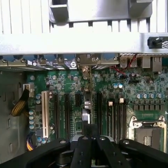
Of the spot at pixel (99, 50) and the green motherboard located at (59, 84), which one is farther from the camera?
the green motherboard located at (59, 84)
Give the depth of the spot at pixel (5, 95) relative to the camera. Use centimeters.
around 19.4 cm
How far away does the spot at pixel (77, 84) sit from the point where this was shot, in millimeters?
around 262 mm
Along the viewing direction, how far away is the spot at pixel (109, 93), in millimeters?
around 265 mm
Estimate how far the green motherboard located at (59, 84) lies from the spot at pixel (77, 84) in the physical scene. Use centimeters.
around 3.4 cm
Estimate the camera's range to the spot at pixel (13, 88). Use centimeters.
around 21.9 cm
